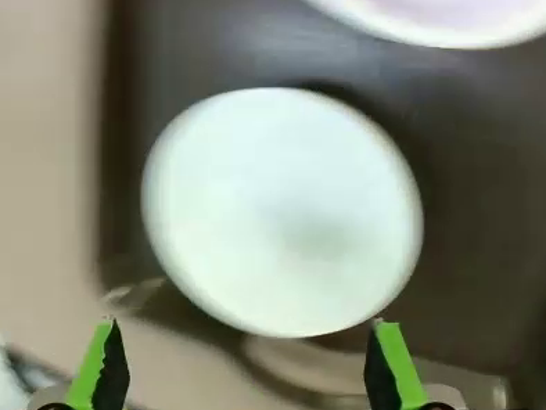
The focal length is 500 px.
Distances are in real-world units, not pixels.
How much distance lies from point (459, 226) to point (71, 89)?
0.240 meters

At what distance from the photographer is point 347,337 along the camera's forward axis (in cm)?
29.5

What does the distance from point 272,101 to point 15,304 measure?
28.6cm

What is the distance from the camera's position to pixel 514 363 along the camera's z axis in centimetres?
27.5

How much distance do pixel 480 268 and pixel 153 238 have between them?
7.70 inches

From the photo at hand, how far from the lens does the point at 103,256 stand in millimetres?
296

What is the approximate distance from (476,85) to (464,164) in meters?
0.041

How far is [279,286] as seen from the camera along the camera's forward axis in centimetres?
23.5

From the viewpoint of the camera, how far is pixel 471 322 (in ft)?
0.898

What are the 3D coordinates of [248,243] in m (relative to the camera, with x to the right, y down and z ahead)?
(-0.011, 0.018, 0.233)

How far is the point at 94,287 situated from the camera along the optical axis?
33.4cm

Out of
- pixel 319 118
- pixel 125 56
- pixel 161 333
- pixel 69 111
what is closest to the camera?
pixel 319 118

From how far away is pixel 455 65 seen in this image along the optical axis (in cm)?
23.1

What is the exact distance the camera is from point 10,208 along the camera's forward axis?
0.330 m

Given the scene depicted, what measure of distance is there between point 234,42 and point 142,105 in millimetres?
66

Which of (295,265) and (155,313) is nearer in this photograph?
(295,265)

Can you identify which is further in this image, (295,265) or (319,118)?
(295,265)

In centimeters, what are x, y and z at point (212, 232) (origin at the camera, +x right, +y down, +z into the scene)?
(-2.8, 1.3, 23.4)

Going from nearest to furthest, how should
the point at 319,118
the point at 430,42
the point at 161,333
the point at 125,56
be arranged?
the point at 319,118 < the point at 430,42 < the point at 125,56 < the point at 161,333

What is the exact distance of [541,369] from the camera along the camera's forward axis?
0.873 feet

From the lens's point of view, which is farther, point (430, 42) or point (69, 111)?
point (69, 111)

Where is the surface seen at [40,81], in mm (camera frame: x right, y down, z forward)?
(-146, -79, 288)

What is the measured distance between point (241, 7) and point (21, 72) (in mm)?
155
